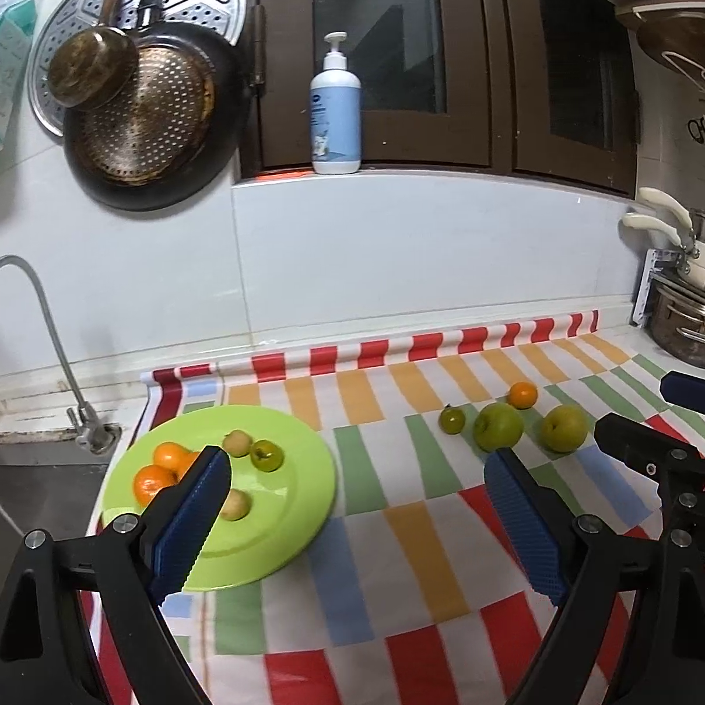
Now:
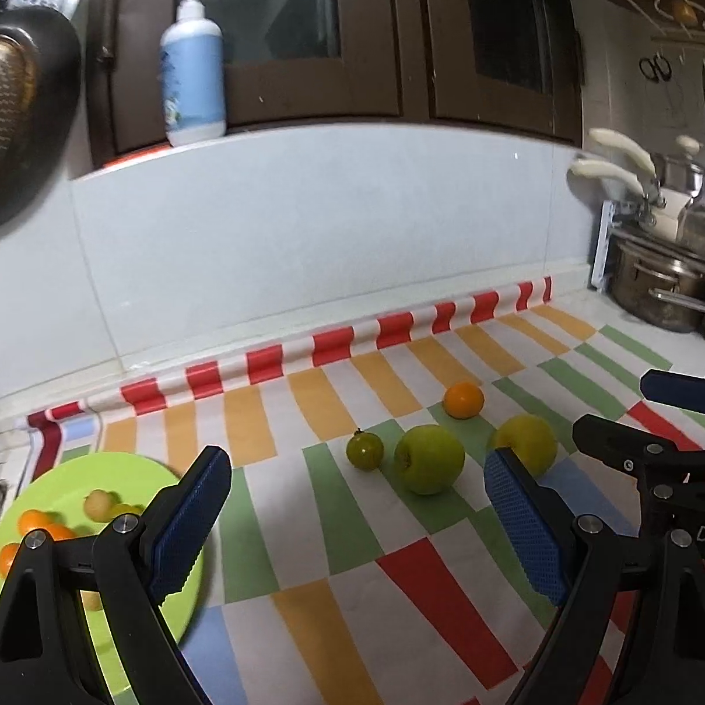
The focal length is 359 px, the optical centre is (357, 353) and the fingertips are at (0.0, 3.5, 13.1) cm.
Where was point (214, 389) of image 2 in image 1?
[328, 368]
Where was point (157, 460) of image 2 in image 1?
[282, 416]
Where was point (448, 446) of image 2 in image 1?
[514, 420]
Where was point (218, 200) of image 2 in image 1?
[352, 222]
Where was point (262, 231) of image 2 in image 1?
[383, 251]
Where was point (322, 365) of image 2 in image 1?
[415, 361]
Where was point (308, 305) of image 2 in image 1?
[411, 312]
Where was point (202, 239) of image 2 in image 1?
[336, 250]
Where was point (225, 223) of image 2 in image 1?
[356, 240]
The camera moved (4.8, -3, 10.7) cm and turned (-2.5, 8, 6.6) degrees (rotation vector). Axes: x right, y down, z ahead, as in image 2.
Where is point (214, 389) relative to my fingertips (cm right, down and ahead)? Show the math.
In image 1: (328, 368)
Lens distortion: too large to triangulate
Depth by eye ≈ 35.1 cm
Right of the camera ≈ -14.9 cm
Down from the camera ≈ 3.7 cm
From the fingertips = (right, down, depth) - fingertips = (-14.9, 3.7, 35.1) - (0.0, 3.5, 13.1) = (-14.9, 0.2, 22.0) cm
Would closing now pinch that exact spot? no
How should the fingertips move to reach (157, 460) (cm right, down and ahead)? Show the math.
In image 1: (282, 416)
Lens distortion: too large to triangulate
Depth by eye ≈ 27.5 cm
Right of the camera ≈ -17.9 cm
Down from the camera ≈ 9.5 cm
From the fingertips = (right, down, depth) - fingertips = (-17.9, 9.5, 27.5) - (0.0, 3.5, 13.1) = (-17.9, 6.0, 14.4) cm
Would closing now pinch that exact spot? no
